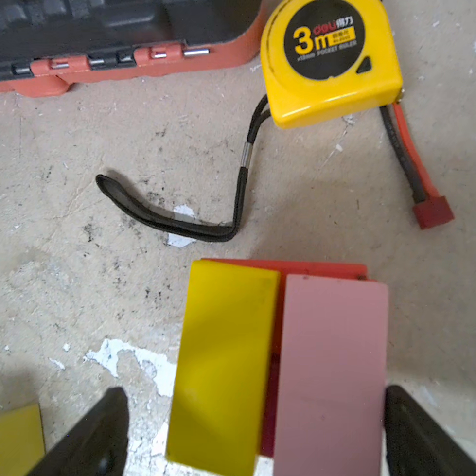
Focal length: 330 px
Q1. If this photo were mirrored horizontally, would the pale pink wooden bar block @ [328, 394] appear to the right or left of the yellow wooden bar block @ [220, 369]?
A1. left

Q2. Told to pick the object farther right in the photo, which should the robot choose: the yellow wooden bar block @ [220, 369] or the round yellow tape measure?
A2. the round yellow tape measure

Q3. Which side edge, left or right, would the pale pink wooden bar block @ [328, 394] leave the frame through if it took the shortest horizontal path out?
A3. right

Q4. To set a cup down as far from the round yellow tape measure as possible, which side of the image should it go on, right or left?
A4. left

